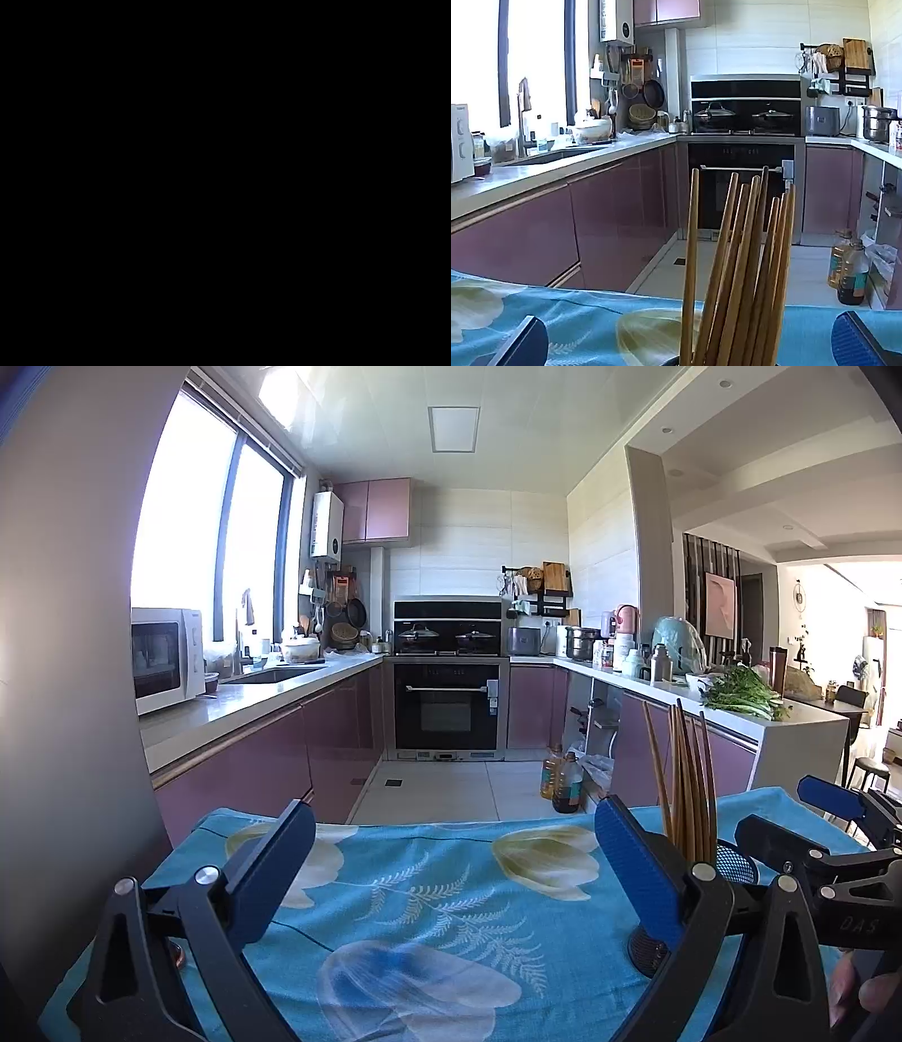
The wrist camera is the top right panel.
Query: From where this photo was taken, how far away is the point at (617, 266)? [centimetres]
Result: 162.6 cm or so.
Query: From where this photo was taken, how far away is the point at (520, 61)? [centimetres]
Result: 186.9 cm or so.
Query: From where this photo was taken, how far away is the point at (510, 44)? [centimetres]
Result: 176.4 cm or so.
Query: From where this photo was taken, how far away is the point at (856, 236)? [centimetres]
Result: 210.3 cm or so.
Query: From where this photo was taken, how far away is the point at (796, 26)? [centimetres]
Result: 260.7 cm or so.
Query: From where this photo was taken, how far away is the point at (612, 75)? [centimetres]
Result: 251.7 cm or so.
